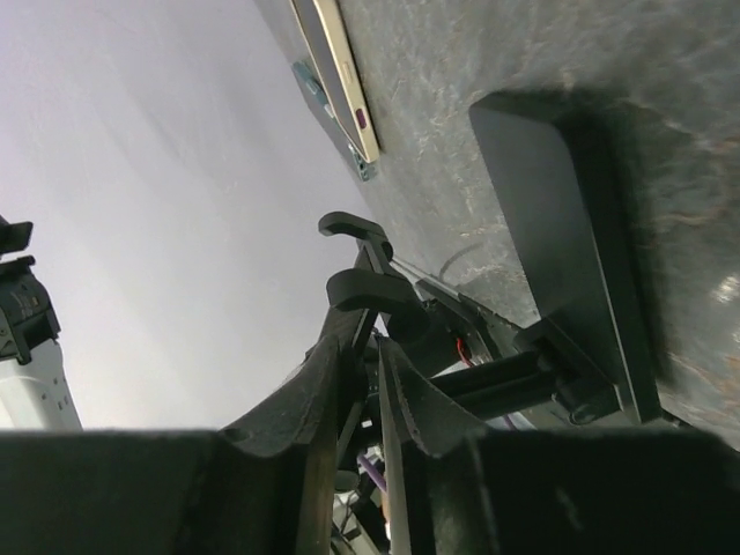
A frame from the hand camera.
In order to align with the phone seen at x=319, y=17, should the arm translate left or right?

left

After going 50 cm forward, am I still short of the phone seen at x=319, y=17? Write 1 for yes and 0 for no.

0

